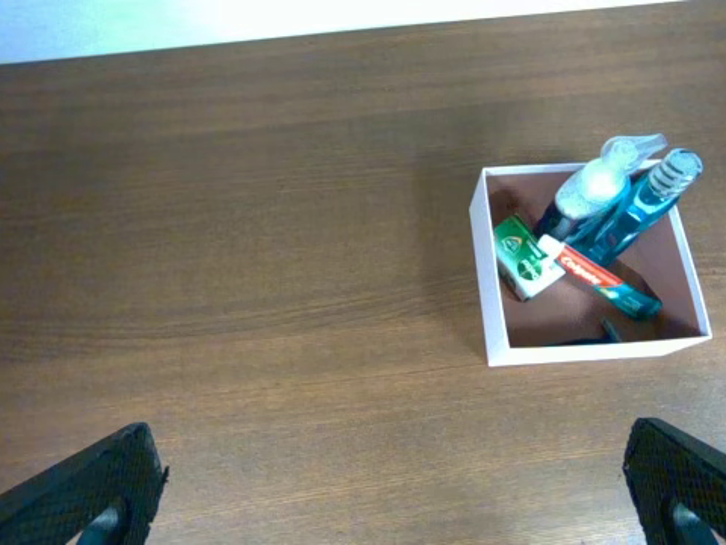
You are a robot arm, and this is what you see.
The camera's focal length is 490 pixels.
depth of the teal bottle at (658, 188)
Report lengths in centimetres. It's about 43.2 cm away.
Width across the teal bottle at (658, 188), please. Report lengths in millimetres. I'd estimate 37 mm.
